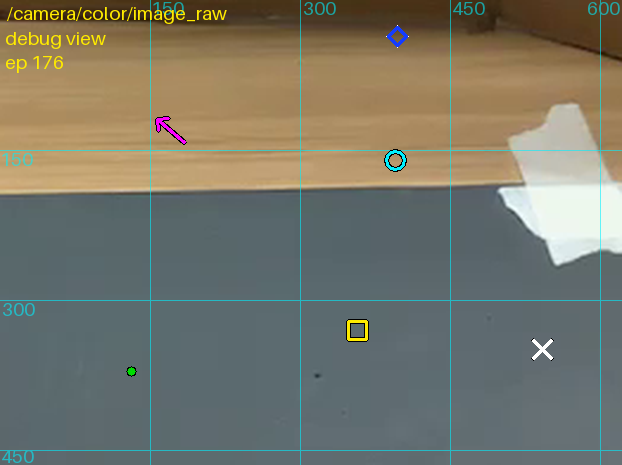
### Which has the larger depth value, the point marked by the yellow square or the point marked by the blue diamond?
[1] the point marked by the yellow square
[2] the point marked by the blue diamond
[2]

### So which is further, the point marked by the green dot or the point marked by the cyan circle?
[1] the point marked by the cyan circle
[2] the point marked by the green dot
[1]

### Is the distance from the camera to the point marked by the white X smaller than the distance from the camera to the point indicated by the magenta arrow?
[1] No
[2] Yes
[2]

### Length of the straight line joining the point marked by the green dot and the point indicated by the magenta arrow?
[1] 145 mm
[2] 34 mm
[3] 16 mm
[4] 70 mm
[1]

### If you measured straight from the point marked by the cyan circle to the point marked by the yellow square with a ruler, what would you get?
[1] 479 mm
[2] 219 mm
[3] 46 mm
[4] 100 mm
[4]

